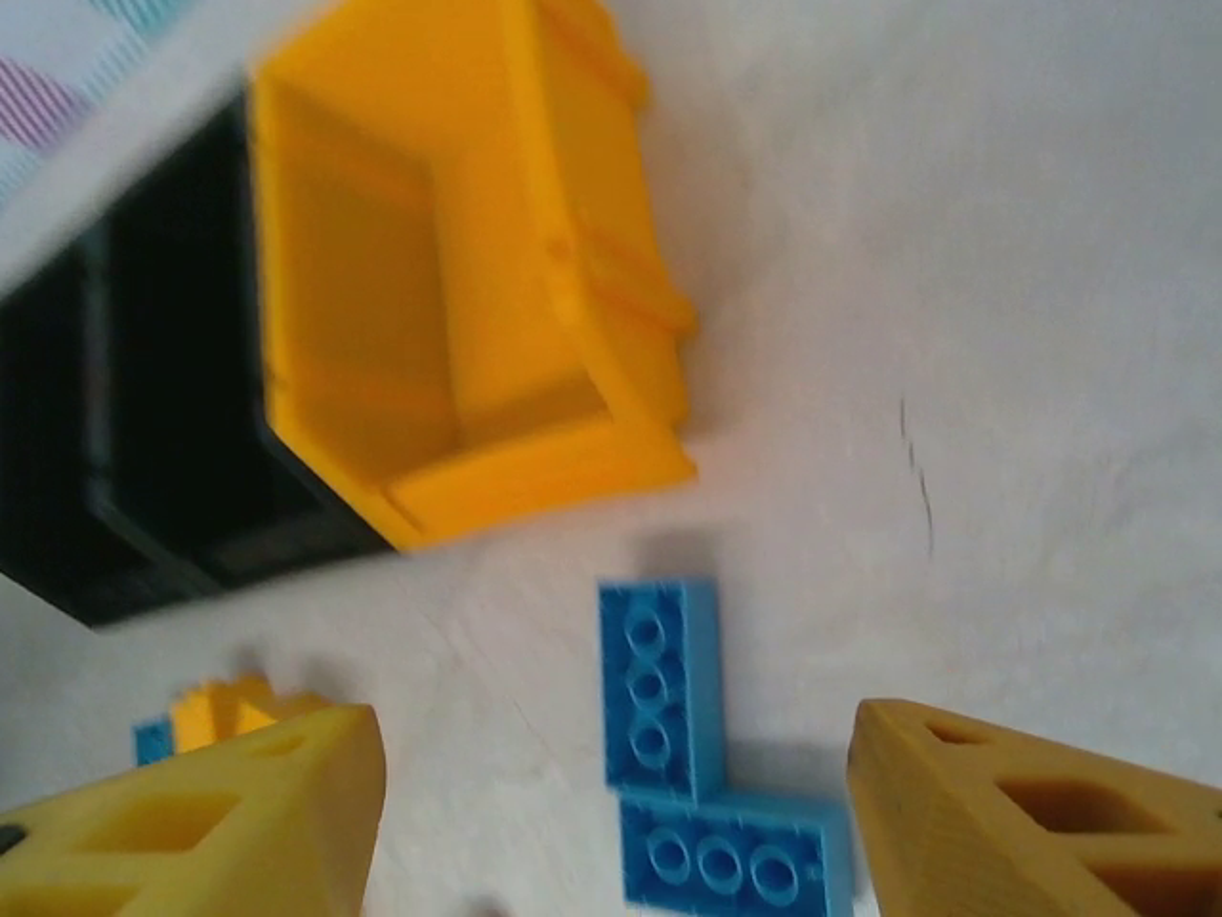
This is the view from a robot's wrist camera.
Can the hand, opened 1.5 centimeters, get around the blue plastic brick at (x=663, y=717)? no
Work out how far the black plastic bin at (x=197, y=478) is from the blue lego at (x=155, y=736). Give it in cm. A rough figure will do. About 15 centimeters.
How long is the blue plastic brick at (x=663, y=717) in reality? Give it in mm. 62 millimeters or so.
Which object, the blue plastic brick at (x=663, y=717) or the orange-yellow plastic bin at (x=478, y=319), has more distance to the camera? I'd go with the orange-yellow plastic bin.
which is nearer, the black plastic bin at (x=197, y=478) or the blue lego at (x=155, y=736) It's the black plastic bin.
